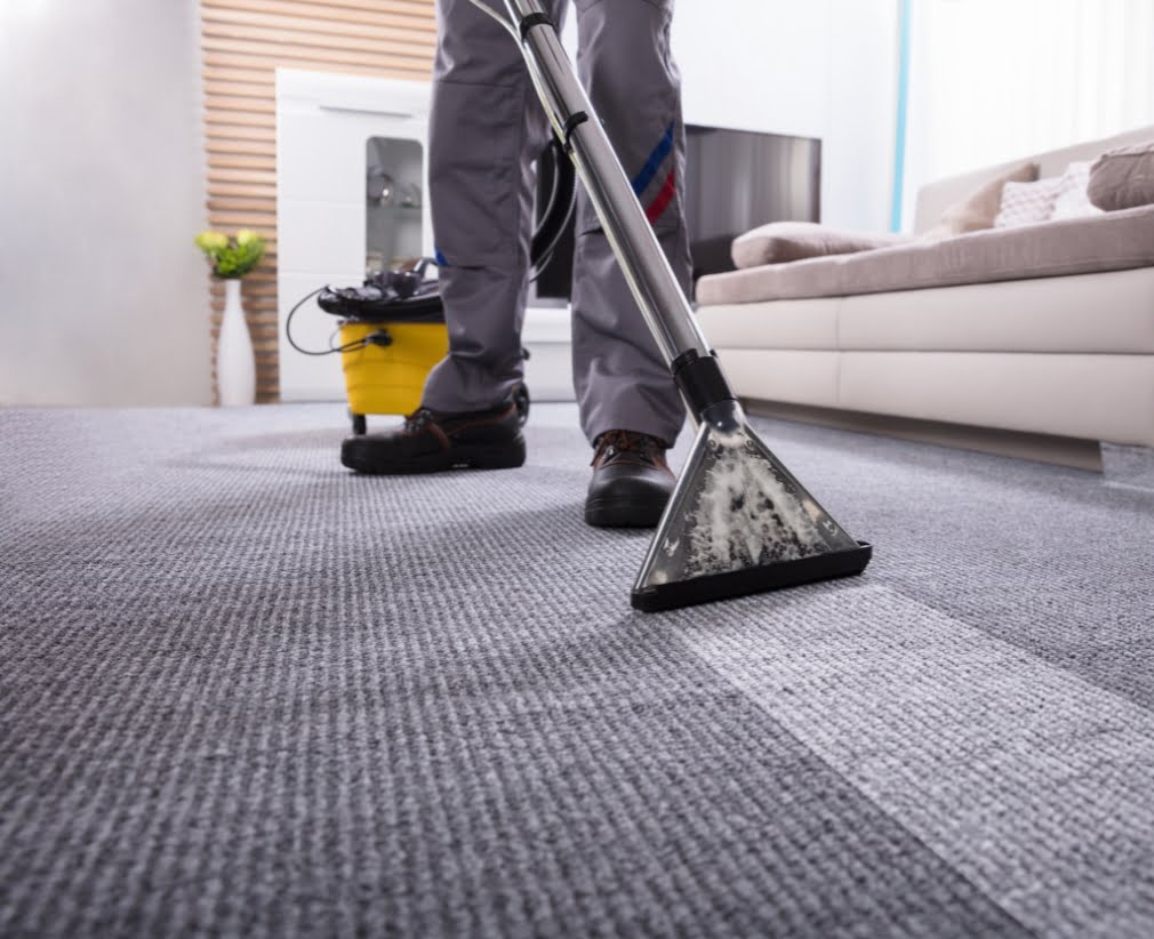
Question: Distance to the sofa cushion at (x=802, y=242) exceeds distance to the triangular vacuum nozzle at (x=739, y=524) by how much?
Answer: approximately 166 cm

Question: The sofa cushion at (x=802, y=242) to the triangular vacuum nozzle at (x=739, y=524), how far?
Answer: approximately 180 cm

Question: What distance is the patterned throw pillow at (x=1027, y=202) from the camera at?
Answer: approximately 312 cm

